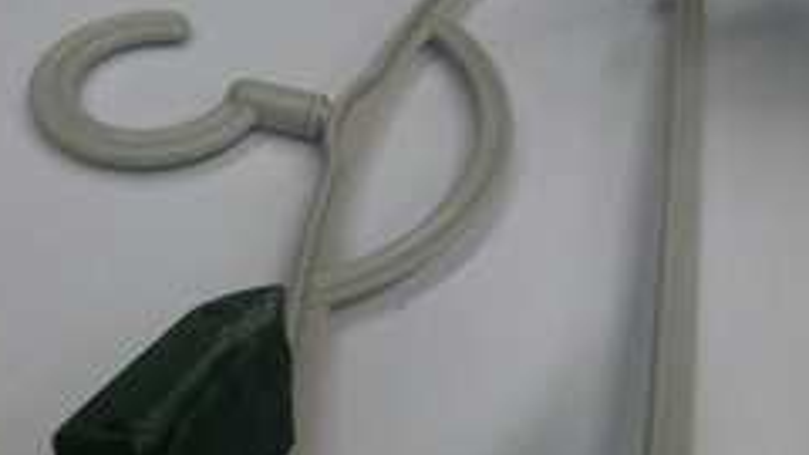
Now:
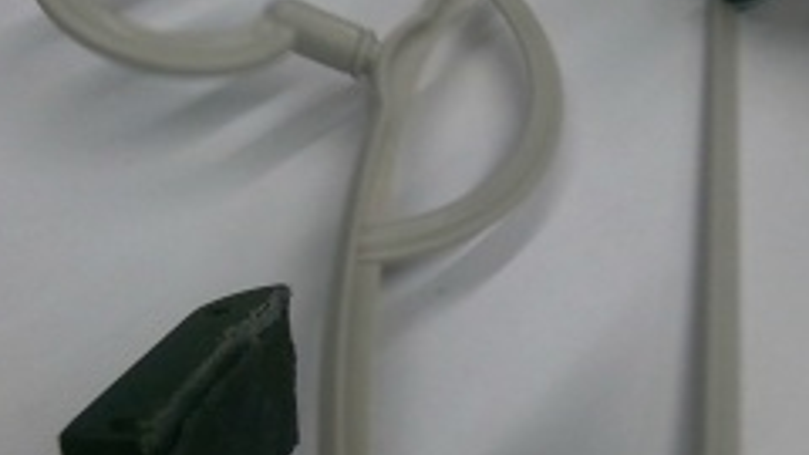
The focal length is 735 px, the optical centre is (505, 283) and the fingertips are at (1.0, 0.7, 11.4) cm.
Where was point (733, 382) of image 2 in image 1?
[683, 392]
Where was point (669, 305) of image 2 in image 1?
[619, 319]
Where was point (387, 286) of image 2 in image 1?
[335, 319]
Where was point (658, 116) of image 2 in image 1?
[614, 137]
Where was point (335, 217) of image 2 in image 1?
[284, 261]
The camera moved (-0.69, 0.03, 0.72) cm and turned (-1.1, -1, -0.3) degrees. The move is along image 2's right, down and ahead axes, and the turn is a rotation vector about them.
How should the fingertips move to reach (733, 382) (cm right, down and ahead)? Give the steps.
Match in image 1: (683, 392)
Lens distortion: small
With the camera's turn undone = (683, 392) rotated by (1.1, 1, 0.3) degrees = (696, 379)
Shift in x = 696 - 733 = -37 px
Pixels from centre = 696 - 505 = 191 px
Depth = (focal length · move right - pixels from centre · move ahead) / shift = (735 · (-0.69) - 191 · 0.72) / (-37) = (-507.15 - 137.52) / (-37) = -644.67 / (-37) = 17.4 cm
Right of the camera = (x - centre x) · depth / focal length = (733 - 505) · 17.4 / 735 = 5.4 cm
Down from the camera = (y - centre y) · depth / focal length = (382 - 283) · 17.4 / 735 = 2.3 cm
Offset = (right, down, depth) - fingertips = (5.4, 2.3, 17.4) - (1.0, 0.7, 11.4) = (4.4, 1.6, 6.0) cm
If I closed now, would that point be between the fingertips? no
